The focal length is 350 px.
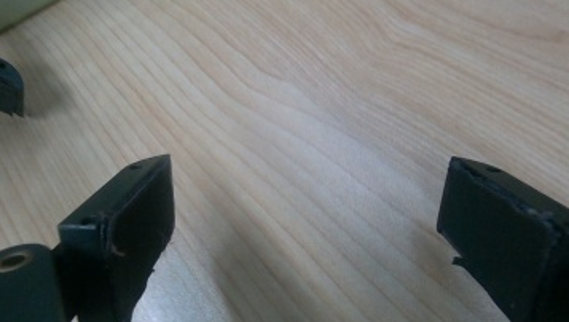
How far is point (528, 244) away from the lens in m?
0.07

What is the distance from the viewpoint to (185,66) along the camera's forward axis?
0.16 meters

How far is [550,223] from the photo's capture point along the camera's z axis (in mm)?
64

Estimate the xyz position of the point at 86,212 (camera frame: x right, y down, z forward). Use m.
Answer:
(-0.037, 0.010, 0.064)

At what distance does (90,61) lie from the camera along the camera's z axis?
170 millimetres

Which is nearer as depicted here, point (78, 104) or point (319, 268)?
point (319, 268)

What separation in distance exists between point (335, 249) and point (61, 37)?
0.18 m

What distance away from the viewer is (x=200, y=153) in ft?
0.45

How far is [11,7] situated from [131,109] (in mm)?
108

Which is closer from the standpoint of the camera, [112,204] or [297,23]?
[112,204]

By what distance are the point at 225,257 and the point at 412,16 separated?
0.13 meters

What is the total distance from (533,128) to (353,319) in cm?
9.4

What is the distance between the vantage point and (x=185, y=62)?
0.16 meters

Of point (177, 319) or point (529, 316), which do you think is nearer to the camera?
point (529, 316)

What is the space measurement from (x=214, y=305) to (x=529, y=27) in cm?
16.7

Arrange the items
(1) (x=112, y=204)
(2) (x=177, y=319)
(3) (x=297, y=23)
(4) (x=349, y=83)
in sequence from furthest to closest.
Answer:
(3) (x=297, y=23) > (4) (x=349, y=83) > (2) (x=177, y=319) > (1) (x=112, y=204)

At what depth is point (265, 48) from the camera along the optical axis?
0.16 metres

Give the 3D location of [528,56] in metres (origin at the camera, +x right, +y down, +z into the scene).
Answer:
(0.098, -0.042, 0.142)

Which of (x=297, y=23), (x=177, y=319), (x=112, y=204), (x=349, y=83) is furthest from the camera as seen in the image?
(x=297, y=23)

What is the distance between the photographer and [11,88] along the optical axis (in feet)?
0.44

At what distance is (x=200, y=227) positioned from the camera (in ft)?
0.40

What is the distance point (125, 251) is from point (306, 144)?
3.20 inches

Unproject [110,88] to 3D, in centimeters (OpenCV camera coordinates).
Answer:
(-8.2, -3.4, 15.9)
